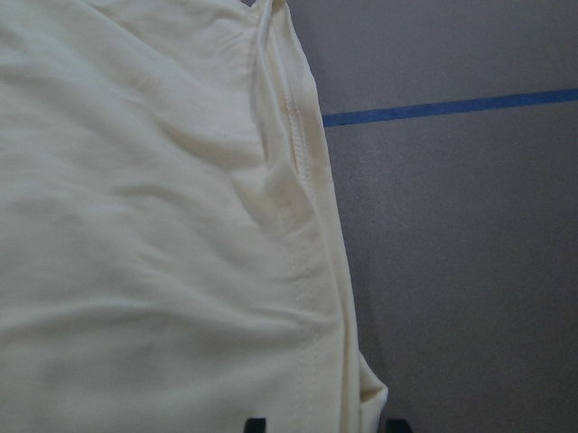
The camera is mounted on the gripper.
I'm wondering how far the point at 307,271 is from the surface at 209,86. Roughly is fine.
15 centimeters.

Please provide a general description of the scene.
A pale piece of fabric with soft folds lies on a dark grey surface and fills the left part of the view. A blue stripe crosses the surface to the right of the fabric. Small dark tips are visible at the bottom edge of the image.

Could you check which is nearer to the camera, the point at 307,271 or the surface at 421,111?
The point at 307,271.

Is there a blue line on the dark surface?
Yes, a blue line runs across the dark surface.

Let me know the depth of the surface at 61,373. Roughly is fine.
16 centimeters.

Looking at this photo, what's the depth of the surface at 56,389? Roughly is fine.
16 centimeters.

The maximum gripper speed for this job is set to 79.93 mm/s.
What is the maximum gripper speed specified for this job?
79.93 mm/s

